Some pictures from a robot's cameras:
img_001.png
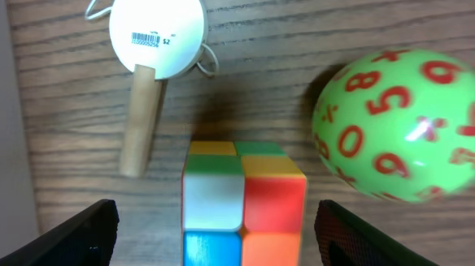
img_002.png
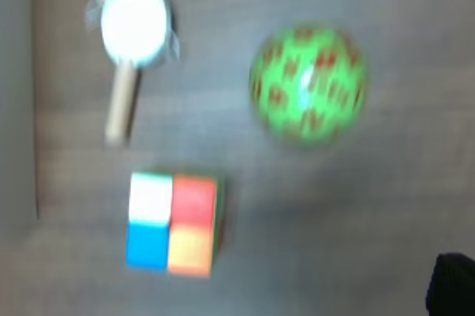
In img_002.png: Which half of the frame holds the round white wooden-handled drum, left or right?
left
